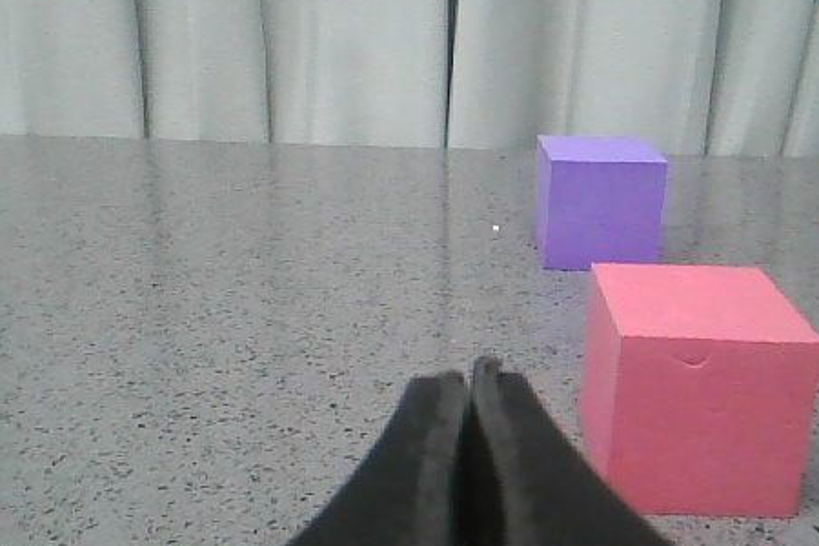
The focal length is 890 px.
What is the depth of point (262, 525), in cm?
26.7
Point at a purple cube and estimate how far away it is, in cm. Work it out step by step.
Position in the image: (599, 184)
Edge pixels: (537, 202), (661, 202)
Size in pixels = 661 - 537 = 124 px
Actual size ≈ 6.4 cm
Depth = focal length × actual size / size in pixels = 890 × 6.4 / 124 = 45.9 cm
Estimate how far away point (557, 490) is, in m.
0.086
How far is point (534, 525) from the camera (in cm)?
7.9
